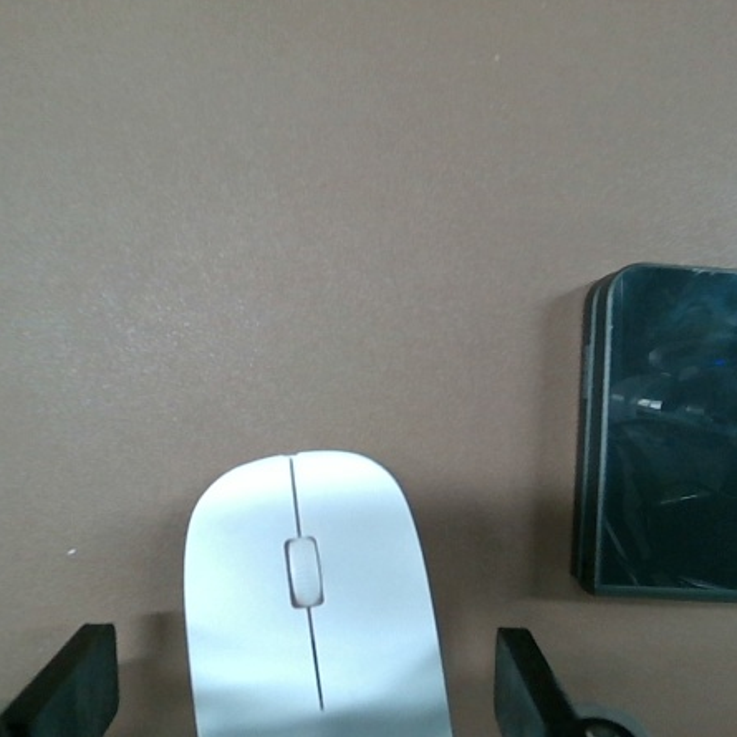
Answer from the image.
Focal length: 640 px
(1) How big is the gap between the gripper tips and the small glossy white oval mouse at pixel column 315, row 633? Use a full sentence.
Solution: From the end effector fingertips to the small glossy white oval mouse at pixel column 315, row 633 it is 1.9 cm.
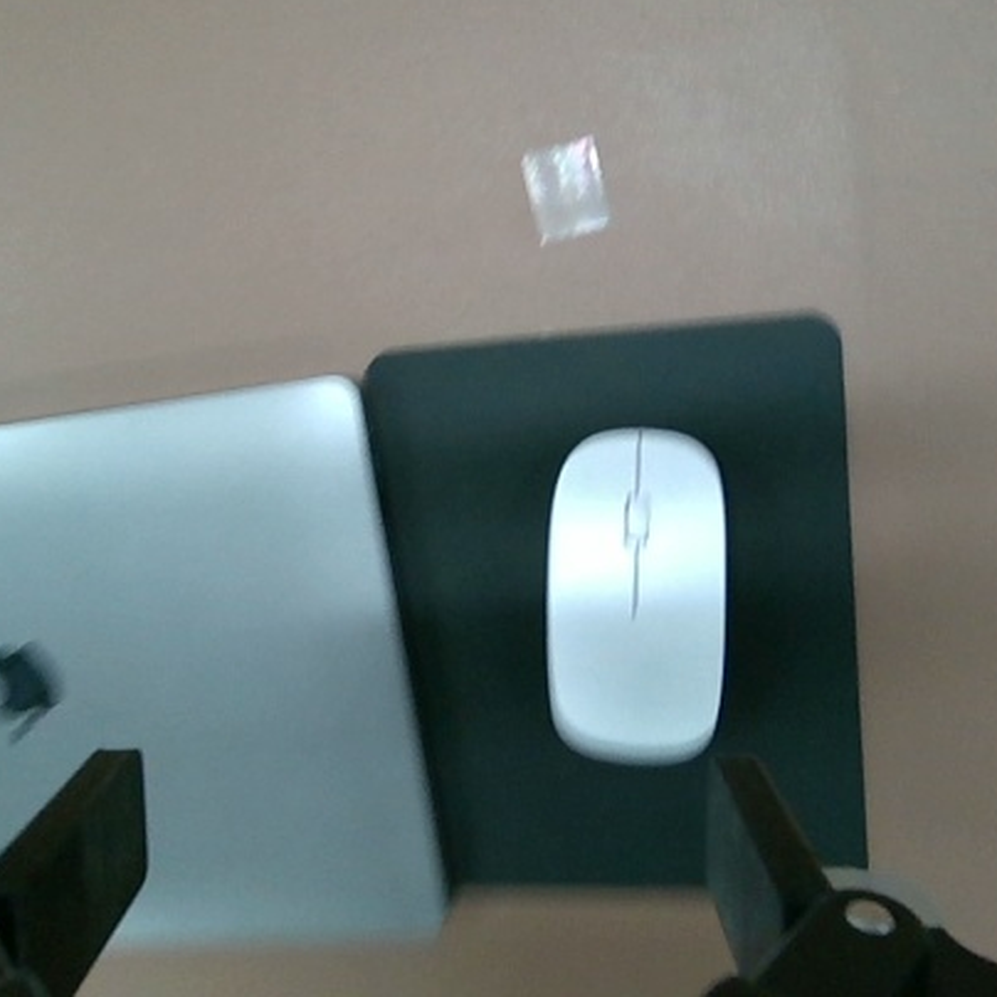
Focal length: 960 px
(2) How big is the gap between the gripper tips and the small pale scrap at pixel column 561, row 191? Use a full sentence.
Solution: From the end effector fingertips to the small pale scrap at pixel column 561, row 191 it is 20.8 cm.
